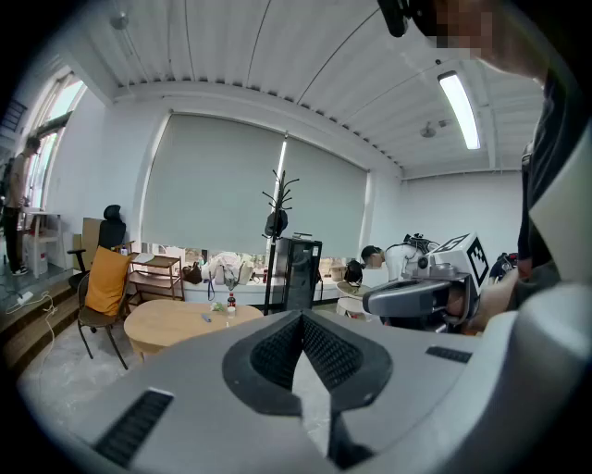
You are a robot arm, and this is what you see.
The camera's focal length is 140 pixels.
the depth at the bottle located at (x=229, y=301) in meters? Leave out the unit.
0.94
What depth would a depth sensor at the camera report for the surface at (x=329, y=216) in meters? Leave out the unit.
2.24
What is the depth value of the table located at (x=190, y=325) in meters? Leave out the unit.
0.68
